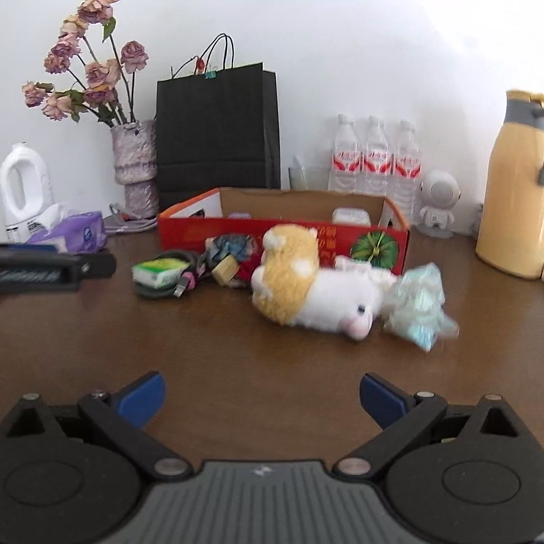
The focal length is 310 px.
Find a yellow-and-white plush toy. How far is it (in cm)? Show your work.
Location: (294, 292)
Opposite edges: (262, 258), (374, 317)
Span in the image = sqrt((374 - 262)**2 + (317 - 258)**2) = 127 px
Real span ~ 11.1 cm
Distance = focal length * real span / span in the image = 310 * 11.1 / 127 = 27.1 cm
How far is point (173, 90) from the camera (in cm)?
52.1
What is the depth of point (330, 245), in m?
0.35
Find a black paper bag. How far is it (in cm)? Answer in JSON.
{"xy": [217, 128], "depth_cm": 53.3}
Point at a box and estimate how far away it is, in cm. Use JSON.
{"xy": [303, 211], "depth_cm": 55.4}
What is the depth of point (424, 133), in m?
0.51
